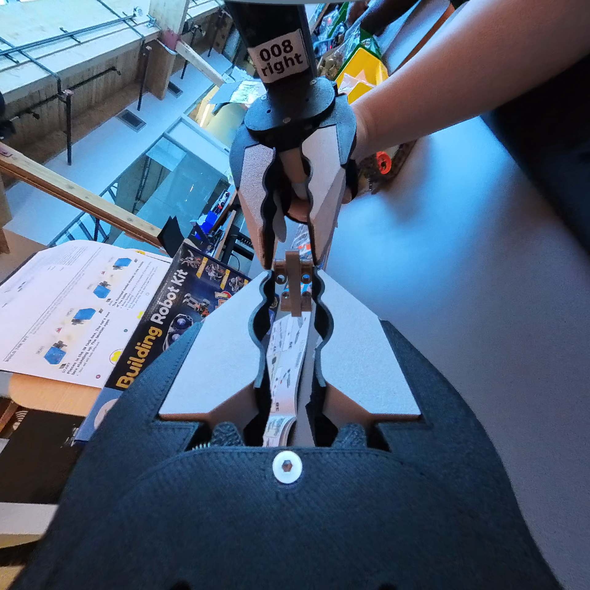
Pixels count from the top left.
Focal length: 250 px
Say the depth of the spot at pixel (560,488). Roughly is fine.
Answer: 14 centimeters
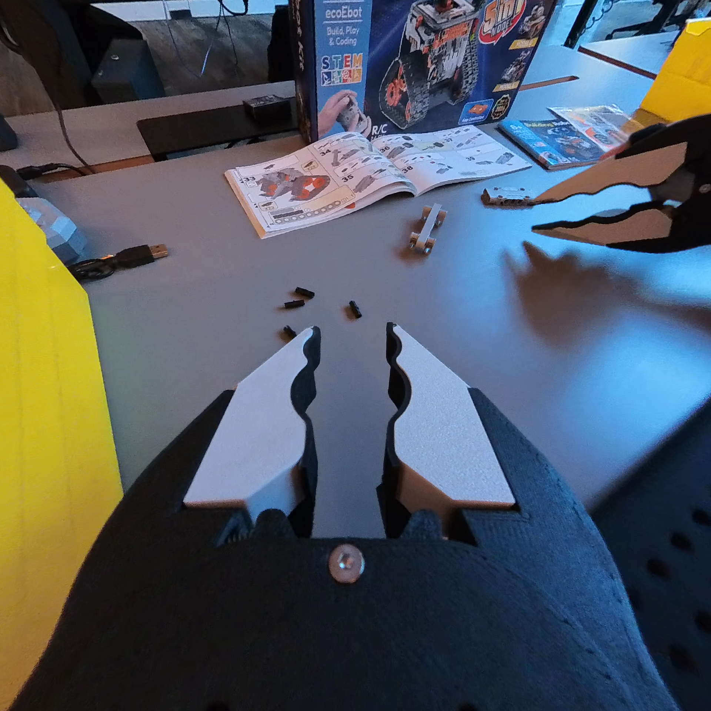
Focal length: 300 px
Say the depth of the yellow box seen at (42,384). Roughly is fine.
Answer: 13 centimeters
